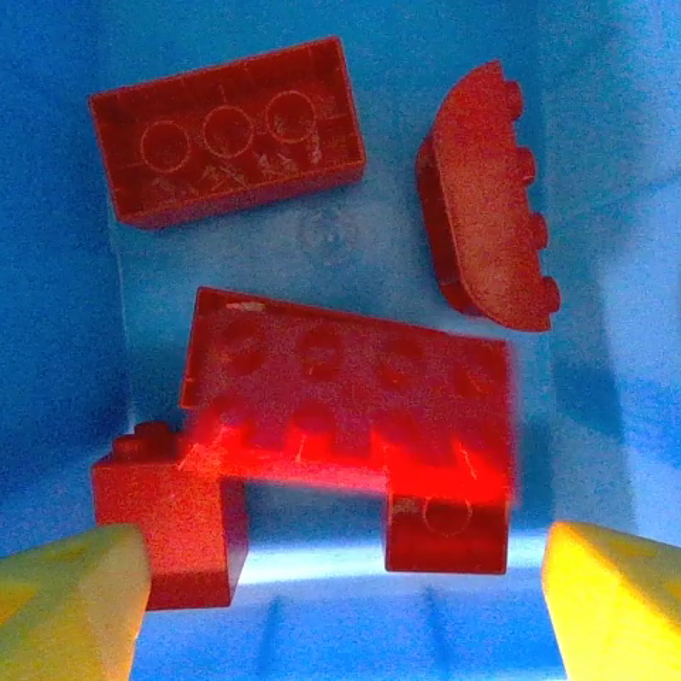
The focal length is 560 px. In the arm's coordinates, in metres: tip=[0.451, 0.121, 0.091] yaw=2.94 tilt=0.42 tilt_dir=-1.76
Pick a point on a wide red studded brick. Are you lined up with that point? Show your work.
Wide red studded brick: at (351, 403)
Spot straight below the gripper: (345, 454)
Gap right in the picture ≈ 0.002 m
Gap up in the picture ≈ 0.022 m
Picture right, in the arm's axes = (cos(yaw), sin(yaw)) = (cos(2.94), sin(2.94)) = (-0.980, 0.200)
Picture up, in the arm's axes = (-sin(yaw), cos(yaw)) = (-0.200, -0.980)
Move = gap right × picture right + gap up × picture up = 0.002 × (-0.980, 0.200) + 0.022 × (-0.200, -0.980) = (-0.006, -0.021) m
Goal = tip + move = (0.451, 0.121) + (-0.006, -0.021) = (0.445, 0.100) m
Distance to move = √((-0.006)² + (-0.021)²) = 0.022 m
Lined up (within 0.02 m)? 0.022 ≥ 0.02, so no
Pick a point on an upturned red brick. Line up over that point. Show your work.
Upturned red brick: at (226, 131)
Spot straight below the gripper: (345, 454)
Gap right in the picture ≈ -0.029 m
Gap up in the picture ≈ 0.087 m
Picture right, in the arm's axes = (cos(yaw), sin(yaw)) = (cos(2.94), sin(2.94)) = (-0.980, 0.200)
Picture up, in the arm's axes = (-sin(yaw), cos(yaw)) = (-0.200, -0.980)
Move = gap right × picture right + gap up × picture up = -0.029 × (-0.980, 0.200) + 0.087 × (-0.200, -0.980) = (0.011, -0.091) m
Goal = tip + move = (0.451, 0.121) + (0.011, -0.091) = (0.462, 0.030) m
Distance to move = √(0.011² + (-0.091)²) = 0.092 m
Lined up before moving (within 0.02 m)? 0.092 ≥ 0.02, so no
